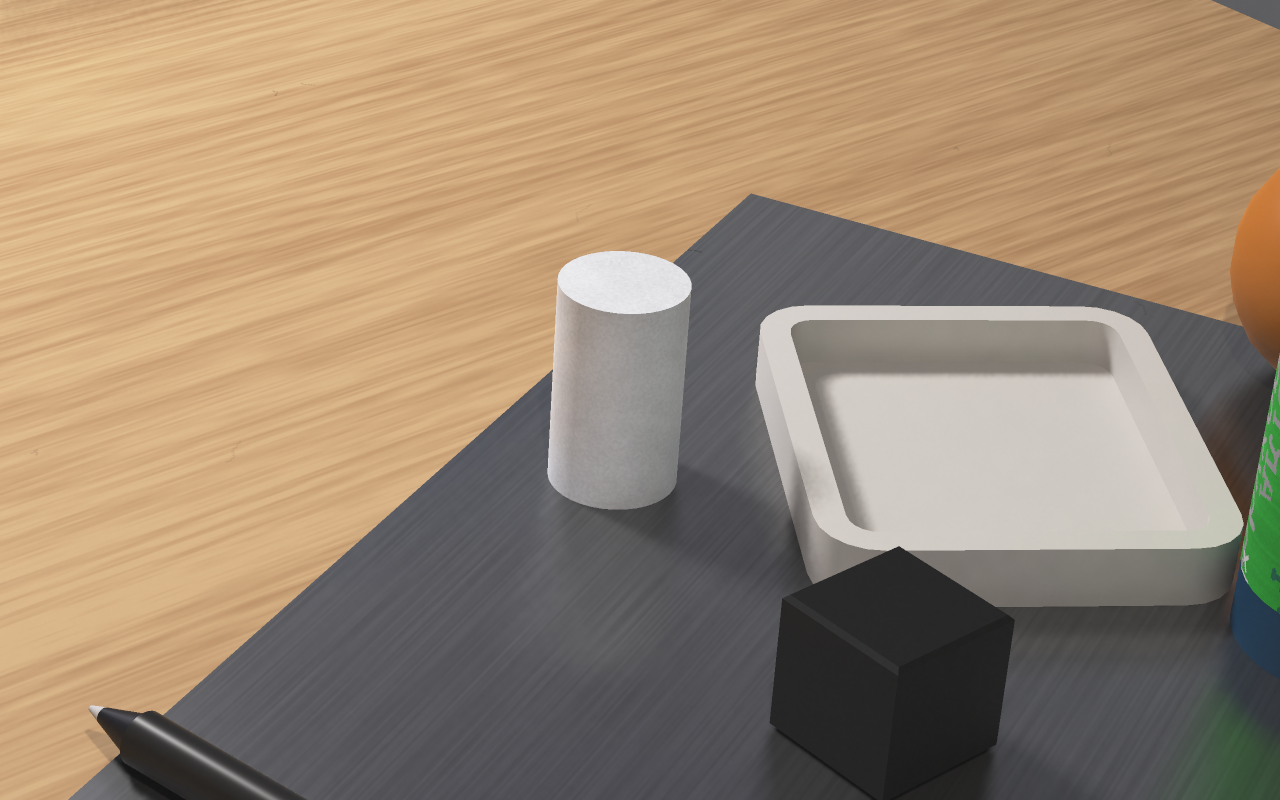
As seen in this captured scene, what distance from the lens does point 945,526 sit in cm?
66.8

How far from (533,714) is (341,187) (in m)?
0.248

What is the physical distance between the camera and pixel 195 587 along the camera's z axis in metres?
0.639

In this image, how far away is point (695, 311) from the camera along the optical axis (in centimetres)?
75.5

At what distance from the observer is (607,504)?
67.1 centimetres

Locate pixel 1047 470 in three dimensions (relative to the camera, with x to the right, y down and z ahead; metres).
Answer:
(0.094, 0.016, 0.692)

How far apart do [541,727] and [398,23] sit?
0.364 metres

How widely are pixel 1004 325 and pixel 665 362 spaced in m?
0.112

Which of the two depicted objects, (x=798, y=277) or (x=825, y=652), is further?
(x=798, y=277)

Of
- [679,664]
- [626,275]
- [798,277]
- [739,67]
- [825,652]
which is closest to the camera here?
[825,652]

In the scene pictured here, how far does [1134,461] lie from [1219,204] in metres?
0.160

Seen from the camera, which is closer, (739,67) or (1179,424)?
(1179,424)

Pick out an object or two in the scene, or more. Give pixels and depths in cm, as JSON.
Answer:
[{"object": "cube", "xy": [890, 672], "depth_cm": 56.9}]

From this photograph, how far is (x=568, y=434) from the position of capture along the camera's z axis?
2.188 ft

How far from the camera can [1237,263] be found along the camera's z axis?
725 millimetres

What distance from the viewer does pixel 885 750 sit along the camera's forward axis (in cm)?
57.7

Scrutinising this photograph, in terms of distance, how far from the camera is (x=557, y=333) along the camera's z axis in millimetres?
661

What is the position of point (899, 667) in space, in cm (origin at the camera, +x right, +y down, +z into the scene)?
(4.9, 5.1, 56.8)
